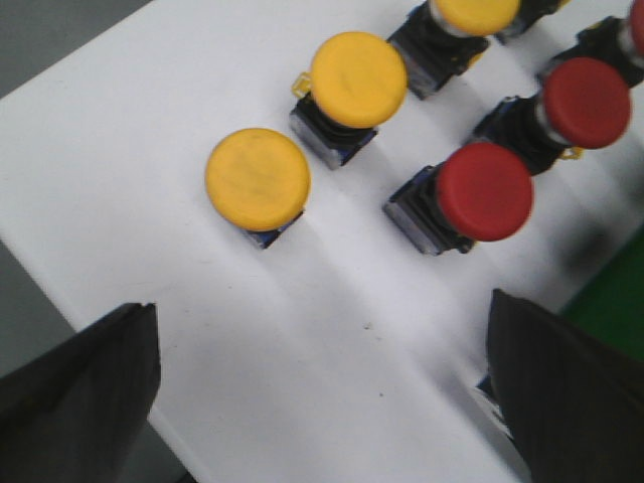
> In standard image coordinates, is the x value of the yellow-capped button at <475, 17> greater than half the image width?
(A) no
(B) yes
B
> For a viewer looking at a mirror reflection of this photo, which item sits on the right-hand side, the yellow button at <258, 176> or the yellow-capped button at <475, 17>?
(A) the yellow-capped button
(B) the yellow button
B
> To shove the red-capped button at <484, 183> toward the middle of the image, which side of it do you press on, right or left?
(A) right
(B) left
A
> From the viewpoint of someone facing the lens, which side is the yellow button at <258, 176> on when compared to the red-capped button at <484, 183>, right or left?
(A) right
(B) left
A
